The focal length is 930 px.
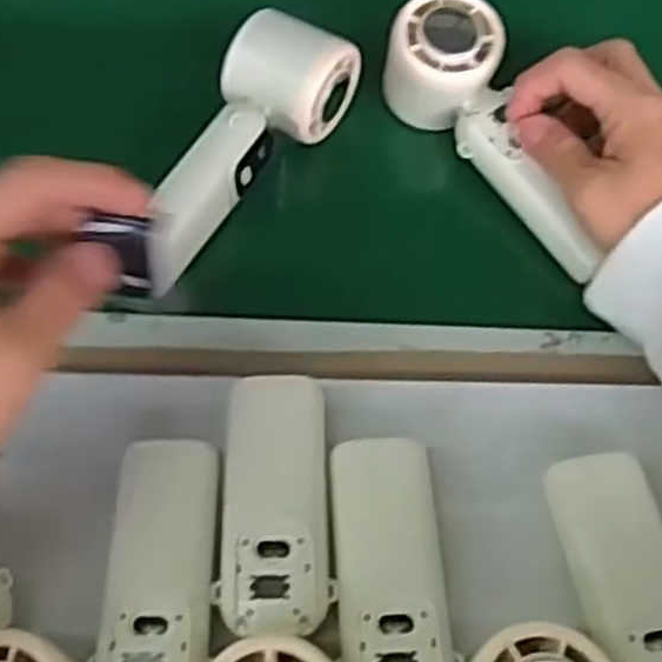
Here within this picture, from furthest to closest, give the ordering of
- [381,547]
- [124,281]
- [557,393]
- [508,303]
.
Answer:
[508,303] → [557,393] → [381,547] → [124,281]

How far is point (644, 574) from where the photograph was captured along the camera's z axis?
1.237ft

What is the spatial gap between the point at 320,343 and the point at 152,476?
10.7cm

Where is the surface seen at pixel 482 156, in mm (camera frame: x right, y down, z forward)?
(77, -89, 471)

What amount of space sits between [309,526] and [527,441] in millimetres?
112

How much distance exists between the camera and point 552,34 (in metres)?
0.82

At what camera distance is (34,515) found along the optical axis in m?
0.40

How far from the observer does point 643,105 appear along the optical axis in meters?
0.42

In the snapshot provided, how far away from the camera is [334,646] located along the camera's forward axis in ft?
1.22

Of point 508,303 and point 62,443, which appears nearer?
point 62,443

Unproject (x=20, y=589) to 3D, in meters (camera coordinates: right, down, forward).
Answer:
(-0.128, 0.106, 0.386)

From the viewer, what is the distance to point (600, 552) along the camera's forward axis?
1.249 ft

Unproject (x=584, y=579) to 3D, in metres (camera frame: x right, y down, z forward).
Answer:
(0.102, 0.099, 0.385)

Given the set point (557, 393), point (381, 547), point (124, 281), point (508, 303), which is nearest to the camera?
point (124, 281)

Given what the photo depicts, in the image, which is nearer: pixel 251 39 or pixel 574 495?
pixel 574 495

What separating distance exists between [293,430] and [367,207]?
0.610ft

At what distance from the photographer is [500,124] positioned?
0.47 metres

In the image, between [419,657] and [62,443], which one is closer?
[419,657]

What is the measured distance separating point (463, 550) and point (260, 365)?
4.89 inches

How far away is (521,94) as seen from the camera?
0.45 m

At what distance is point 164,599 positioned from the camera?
371 millimetres

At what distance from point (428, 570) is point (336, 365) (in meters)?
0.11

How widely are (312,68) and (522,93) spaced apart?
104 millimetres
